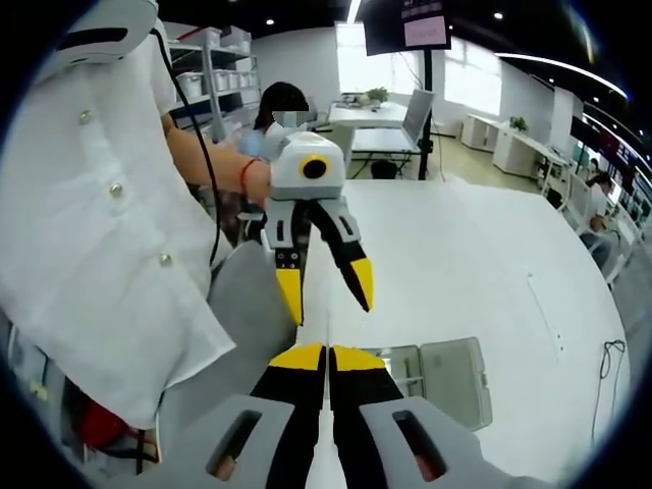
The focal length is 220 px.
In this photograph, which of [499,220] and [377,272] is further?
[499,220]

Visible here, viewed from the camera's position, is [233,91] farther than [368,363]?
Yes

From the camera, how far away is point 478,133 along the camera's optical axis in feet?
10.223

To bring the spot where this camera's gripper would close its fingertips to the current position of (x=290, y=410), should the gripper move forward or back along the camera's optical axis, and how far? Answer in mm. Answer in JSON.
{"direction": "back", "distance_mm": 74}

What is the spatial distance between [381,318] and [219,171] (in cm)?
35.7

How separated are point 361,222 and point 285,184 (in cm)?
39.3

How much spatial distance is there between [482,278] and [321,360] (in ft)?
1.538

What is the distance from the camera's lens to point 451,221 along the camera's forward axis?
551mm

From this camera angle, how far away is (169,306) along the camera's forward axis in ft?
0.533

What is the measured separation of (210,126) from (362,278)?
2.131 meters

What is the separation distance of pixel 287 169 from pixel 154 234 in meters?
0.141

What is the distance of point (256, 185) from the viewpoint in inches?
10.11

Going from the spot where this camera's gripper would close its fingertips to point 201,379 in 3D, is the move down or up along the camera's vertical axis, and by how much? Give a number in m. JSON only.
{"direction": "down", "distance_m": 0.097}

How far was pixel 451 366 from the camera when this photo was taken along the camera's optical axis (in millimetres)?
257

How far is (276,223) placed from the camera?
0.202 metres

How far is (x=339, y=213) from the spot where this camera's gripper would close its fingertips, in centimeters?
14.5

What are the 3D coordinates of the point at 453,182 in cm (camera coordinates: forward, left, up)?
(72.7, -51.0, 26.8)

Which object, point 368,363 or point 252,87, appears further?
point 252,87

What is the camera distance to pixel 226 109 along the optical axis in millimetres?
2131

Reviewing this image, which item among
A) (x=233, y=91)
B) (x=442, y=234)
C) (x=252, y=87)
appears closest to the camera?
(x=442, y=234)

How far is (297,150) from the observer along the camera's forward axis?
6.89 inches

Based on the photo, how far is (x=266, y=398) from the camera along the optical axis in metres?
0.058

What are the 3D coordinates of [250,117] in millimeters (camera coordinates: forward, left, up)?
(2428, 1048, 1814)

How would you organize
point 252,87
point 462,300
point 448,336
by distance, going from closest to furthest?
point 448,336
point 462,300
point 252,87

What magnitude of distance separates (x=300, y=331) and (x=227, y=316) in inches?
5.33

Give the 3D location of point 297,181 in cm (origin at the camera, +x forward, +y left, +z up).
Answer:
(20.0, 2.7, 6.6)

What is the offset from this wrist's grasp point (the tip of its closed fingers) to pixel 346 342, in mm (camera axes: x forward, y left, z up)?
(213, -30, -95)
